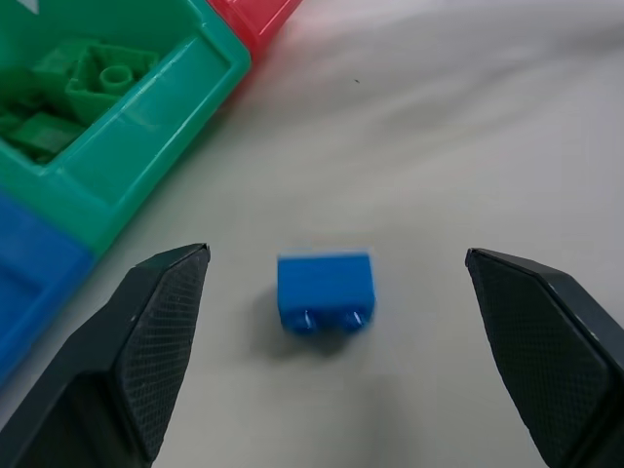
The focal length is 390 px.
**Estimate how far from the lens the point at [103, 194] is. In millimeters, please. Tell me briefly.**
The distance from the camera to the point at [103, 194] is 141 millimeters.

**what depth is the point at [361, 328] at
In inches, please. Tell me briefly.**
The camera sees the point at [361, 328] at a depth of 5.5 inches.

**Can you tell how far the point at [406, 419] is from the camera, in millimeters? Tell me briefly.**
The point at [406, 419] appears at a camera distance of 114 millimeters.

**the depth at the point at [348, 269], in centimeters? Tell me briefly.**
In camera coordinates, the point at [348, 269] has a depth of 13.5 centimeters.

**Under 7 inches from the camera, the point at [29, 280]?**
yep

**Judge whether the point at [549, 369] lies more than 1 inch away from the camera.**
yep

